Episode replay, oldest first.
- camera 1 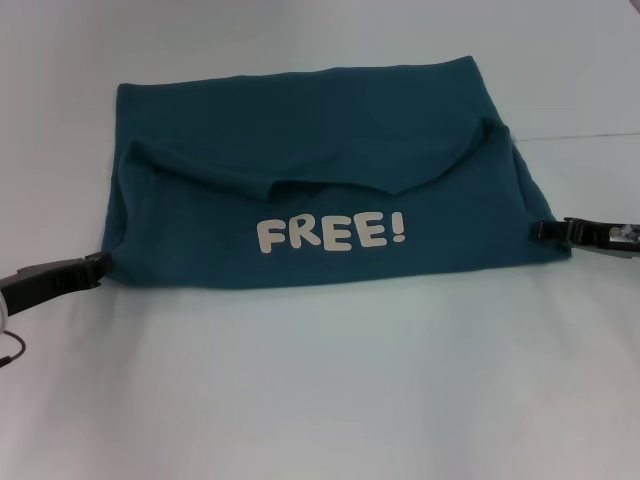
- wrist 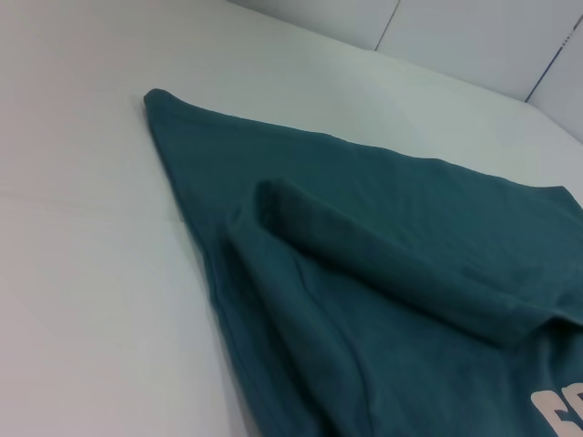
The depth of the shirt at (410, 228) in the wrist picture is 18.2 inches.
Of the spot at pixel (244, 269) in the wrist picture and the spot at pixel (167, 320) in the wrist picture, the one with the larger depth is the spot at pixel (244, 269) in the wrist picture.
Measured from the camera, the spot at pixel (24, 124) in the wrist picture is 14.5 inches away.
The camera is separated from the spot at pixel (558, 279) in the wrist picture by 19.6 inches.
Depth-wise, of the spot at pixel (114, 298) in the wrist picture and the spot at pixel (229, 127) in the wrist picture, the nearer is the spot at pixel (114, 298) in the wrist picture.
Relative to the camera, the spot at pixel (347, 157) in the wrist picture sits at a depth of 20.9 inches.
